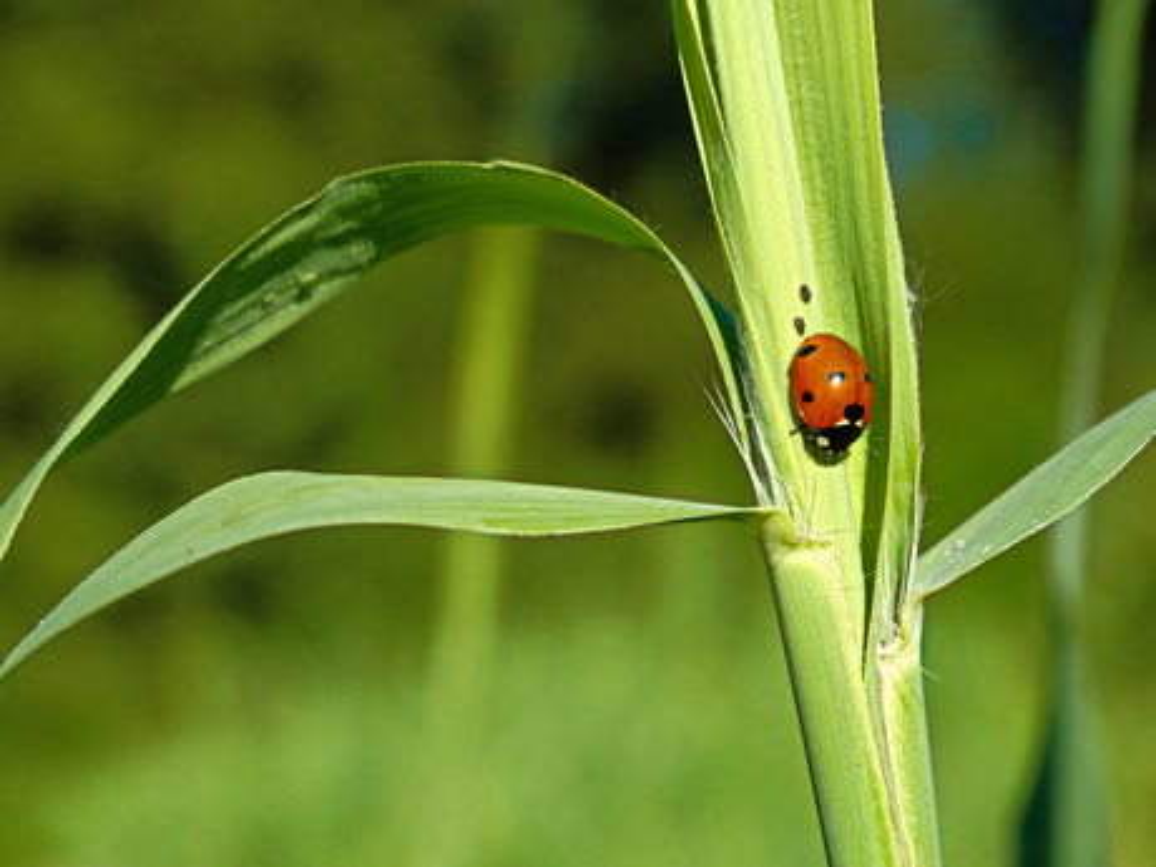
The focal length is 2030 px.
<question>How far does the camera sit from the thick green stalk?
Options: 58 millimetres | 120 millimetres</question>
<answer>120 millimetres</answer>
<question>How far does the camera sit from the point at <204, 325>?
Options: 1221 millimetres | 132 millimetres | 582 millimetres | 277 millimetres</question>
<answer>132 millimetres</answer>
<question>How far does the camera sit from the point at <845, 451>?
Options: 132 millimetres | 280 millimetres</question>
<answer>132 millimetres</answer>
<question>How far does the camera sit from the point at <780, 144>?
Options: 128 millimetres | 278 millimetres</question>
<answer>128 millimetres</answer>
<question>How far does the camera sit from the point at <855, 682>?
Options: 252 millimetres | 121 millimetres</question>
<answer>121 millimetres</answer>
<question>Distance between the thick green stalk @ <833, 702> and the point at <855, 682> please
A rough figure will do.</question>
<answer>2 millimetres</answer>
